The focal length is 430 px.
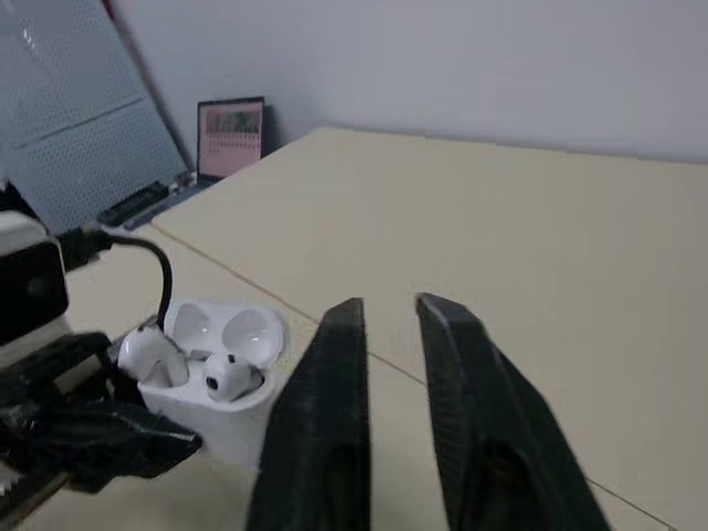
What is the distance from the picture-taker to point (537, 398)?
0.216 ft

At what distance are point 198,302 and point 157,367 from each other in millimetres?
26

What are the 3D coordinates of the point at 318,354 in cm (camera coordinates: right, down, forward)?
(-0.6, 1.4, 7.1)

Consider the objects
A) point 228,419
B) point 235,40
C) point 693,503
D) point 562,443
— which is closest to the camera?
point 562,443

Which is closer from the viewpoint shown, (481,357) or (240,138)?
(481,357)

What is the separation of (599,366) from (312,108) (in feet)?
2.463

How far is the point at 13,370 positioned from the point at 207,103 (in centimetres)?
106.5

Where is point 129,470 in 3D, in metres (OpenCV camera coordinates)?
(-0.082, 0.073, 0.153)

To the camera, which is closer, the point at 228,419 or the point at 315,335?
the point at 315,335

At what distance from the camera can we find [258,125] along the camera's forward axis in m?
0.965

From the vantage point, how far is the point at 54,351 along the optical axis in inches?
6.87

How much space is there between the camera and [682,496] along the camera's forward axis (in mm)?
225

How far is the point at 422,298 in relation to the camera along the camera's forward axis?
96 millimetres

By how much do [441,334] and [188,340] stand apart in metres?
0.110

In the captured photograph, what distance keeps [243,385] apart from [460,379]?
0.092m

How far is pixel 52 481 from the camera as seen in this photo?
0.160m

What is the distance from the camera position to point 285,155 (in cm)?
81.2

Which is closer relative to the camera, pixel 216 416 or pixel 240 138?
pixel 216 416

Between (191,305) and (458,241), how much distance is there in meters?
0.346

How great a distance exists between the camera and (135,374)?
150 millimetres

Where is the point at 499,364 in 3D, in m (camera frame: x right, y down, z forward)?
(0.023, 0.015, 0.069)

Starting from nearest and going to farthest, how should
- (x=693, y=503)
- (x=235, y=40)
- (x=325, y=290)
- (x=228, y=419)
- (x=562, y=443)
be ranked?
(x=562, y=443), (x=228, y=419), (x=693, y=503), (x=325, y=290), (x=235, y=40)

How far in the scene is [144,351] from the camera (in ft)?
0.487
